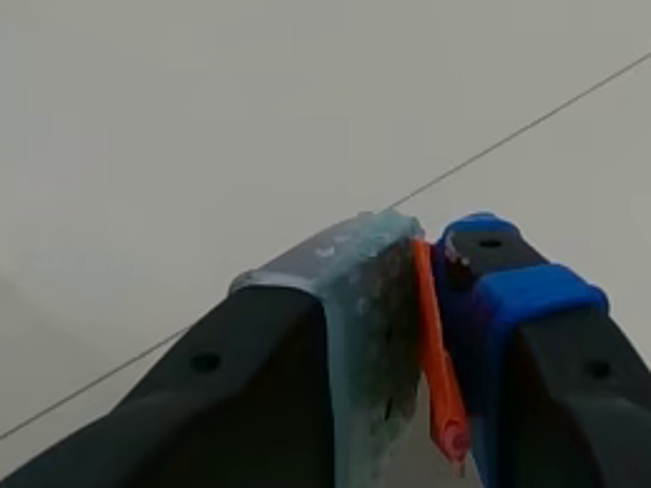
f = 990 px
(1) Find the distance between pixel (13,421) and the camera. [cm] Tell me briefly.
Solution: The depth is 29.0 centimetres.
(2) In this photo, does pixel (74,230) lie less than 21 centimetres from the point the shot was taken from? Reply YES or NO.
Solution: NO
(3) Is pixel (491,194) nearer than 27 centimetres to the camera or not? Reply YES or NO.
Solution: NO
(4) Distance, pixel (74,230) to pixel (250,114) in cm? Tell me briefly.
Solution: Looks like 7.5 centimetres.
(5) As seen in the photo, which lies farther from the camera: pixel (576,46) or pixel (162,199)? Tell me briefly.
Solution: Probably pixel (576,46).
